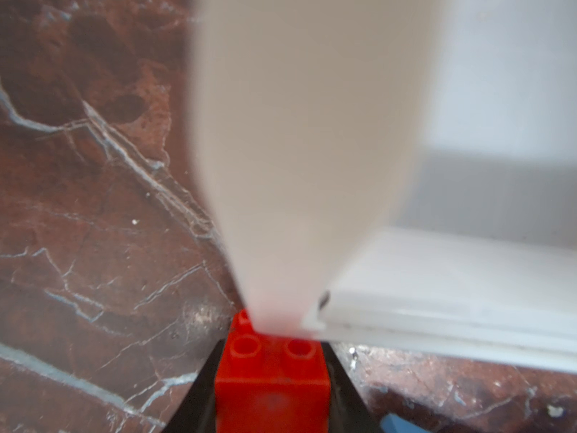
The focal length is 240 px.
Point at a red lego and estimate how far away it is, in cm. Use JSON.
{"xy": [272, 386], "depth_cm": 6.6}
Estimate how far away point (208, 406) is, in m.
0.064
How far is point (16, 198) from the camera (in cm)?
9.3
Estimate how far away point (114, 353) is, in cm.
10.3
